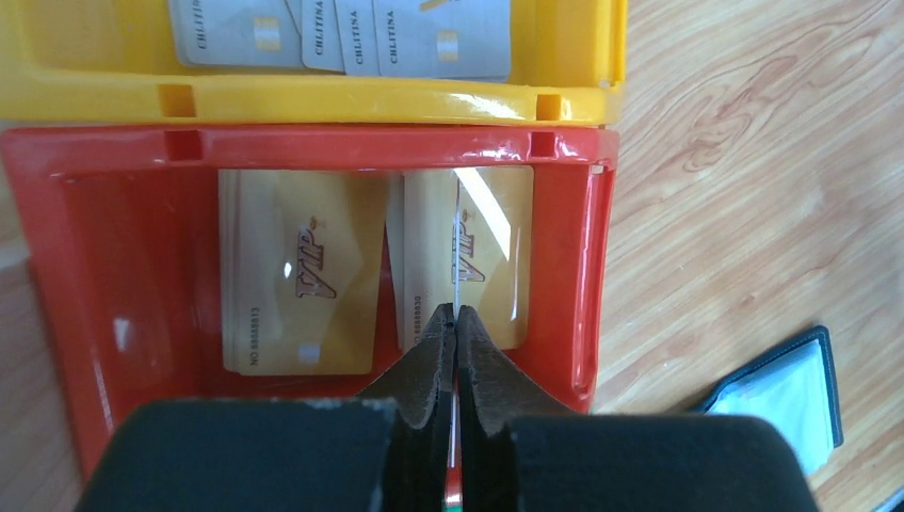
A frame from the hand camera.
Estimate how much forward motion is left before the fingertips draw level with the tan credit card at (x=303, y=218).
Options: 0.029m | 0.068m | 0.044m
0.044m

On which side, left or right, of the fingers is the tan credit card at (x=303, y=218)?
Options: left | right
left

